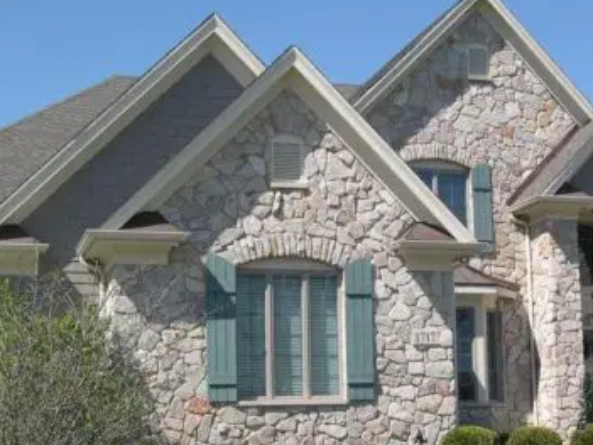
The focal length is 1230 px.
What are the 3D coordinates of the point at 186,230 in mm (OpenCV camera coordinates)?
(-1454, 112, 16418)

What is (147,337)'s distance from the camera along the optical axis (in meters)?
16.2

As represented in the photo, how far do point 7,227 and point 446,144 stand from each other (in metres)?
8.77

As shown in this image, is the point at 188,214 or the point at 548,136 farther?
the point at 548,136

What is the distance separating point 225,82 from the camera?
2062 centimetres

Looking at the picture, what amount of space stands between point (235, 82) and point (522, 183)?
6.21m

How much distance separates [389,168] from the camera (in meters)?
17.2

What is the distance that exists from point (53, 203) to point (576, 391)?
9.79 m

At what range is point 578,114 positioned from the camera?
24069mm

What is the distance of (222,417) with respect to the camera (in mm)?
16240

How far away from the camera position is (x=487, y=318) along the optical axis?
2245 centimetres

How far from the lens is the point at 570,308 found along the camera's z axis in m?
22.1

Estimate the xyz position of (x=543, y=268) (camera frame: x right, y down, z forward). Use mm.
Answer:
(4556, 844, 22428)

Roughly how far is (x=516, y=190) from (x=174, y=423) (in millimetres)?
9793

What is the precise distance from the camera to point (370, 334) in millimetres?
16779

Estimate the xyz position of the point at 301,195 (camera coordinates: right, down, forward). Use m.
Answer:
(0.07, -0.37, 16.94)

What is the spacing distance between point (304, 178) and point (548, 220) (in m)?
6.92

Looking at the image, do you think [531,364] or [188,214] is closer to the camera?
[188,214]

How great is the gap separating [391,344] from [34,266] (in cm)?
543

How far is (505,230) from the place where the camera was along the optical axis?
23.1m

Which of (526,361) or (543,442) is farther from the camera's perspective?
(526,361)
